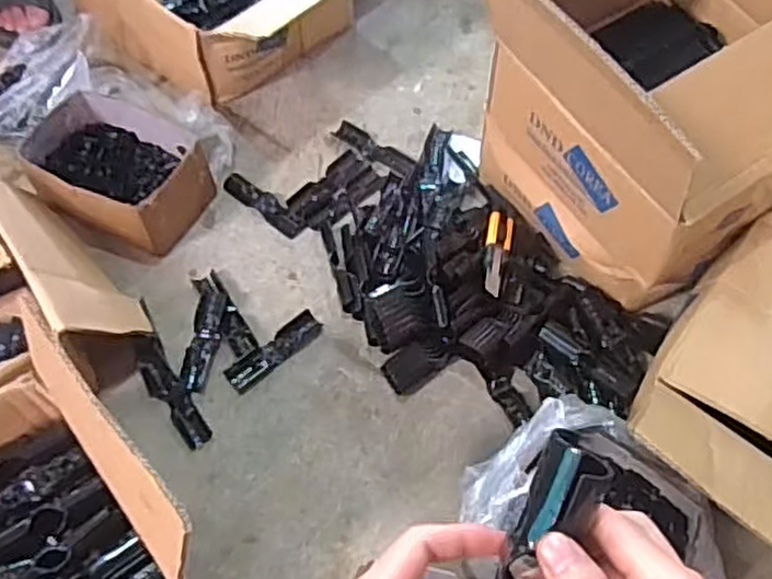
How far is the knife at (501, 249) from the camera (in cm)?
97.0
